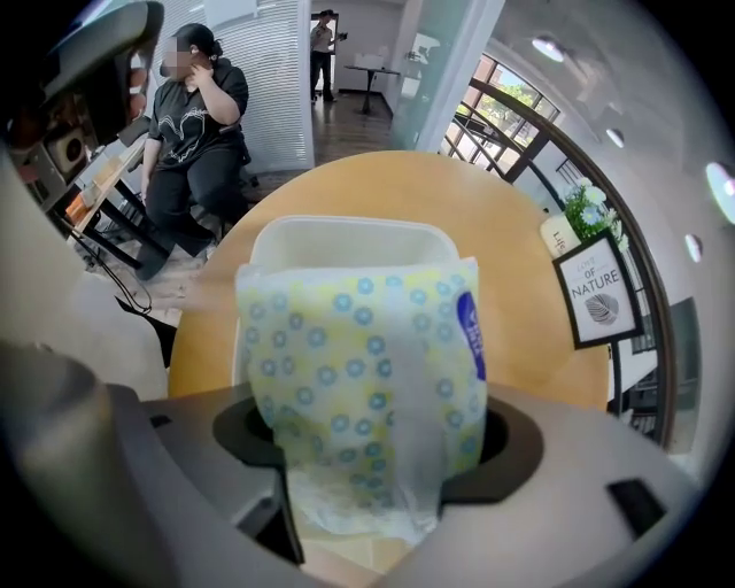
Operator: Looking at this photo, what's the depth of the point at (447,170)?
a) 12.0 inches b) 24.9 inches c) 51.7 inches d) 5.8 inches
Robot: a) 12.0 inches
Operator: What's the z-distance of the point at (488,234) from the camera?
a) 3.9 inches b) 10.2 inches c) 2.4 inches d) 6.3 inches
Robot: b) 10.2 inches
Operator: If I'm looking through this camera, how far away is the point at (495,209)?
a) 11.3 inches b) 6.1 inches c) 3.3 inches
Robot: a) 11.3 inches
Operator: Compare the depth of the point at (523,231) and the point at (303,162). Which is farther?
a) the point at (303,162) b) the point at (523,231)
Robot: a) the point at (303,162)
